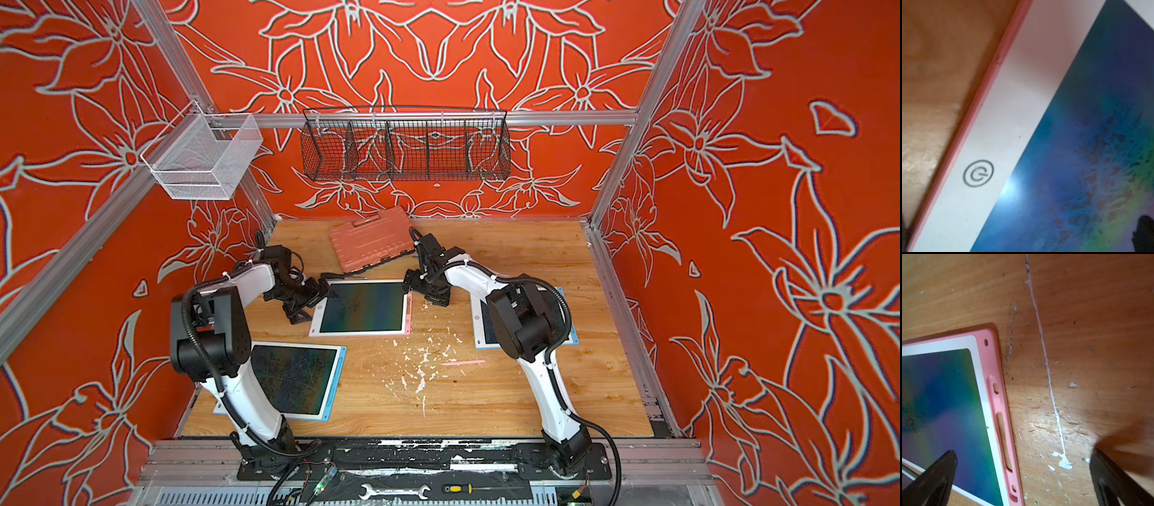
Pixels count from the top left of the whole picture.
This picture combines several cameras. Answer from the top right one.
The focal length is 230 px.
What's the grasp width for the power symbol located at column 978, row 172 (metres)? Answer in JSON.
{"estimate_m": 0.014}
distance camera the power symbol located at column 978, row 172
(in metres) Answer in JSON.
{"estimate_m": 0.095}
